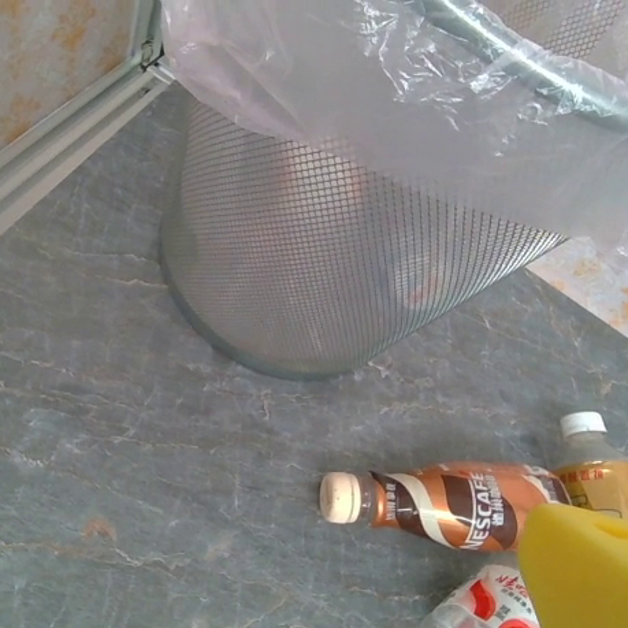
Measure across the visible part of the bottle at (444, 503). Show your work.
True size ≈ 5.0 cm
Edges: (444, 464), (444, 543)
Size in pixels = 543 - 464 = 79 px
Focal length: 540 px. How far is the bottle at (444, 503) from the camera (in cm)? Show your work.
Distance from the camera = focal length * true size / size in pixels = 540 * 5.0 / 79 = 34.2 cm
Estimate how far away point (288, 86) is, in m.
0.18
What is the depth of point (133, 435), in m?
0.35
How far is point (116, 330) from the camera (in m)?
0.38
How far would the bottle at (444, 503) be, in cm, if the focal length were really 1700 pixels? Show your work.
Distance from the camera = focal length * true size / size in pixels = 1700 * 5.0 / 79 = 107.6 cm
